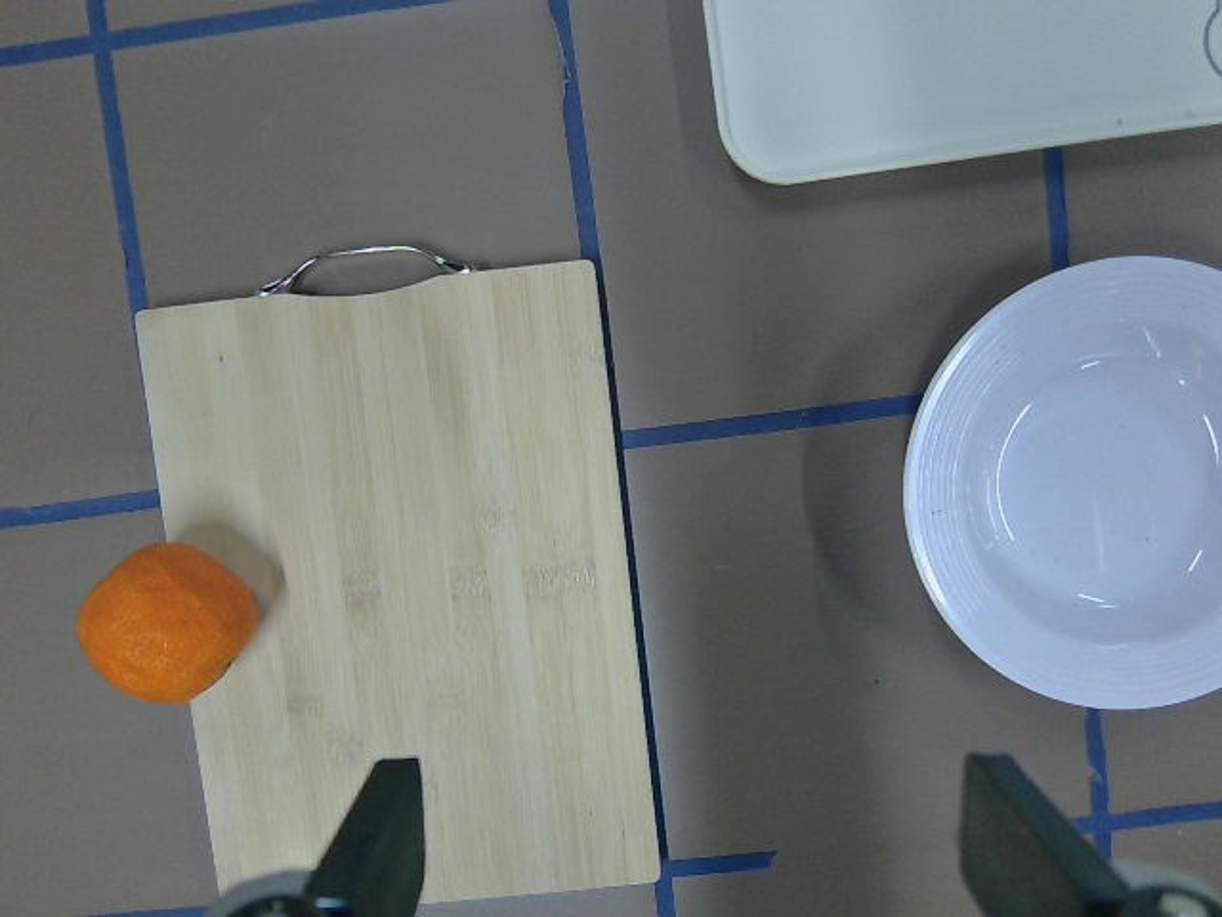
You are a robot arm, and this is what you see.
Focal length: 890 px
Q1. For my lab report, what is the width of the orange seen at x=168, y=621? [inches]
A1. About 2.8 inches.

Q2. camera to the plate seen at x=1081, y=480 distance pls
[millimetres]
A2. 458 millimetres.

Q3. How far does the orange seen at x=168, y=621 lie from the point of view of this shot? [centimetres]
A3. The depth is 41.5 centimetres.

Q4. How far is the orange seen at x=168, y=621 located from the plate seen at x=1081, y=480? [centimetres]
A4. The distance is about 45.7 centimetres.

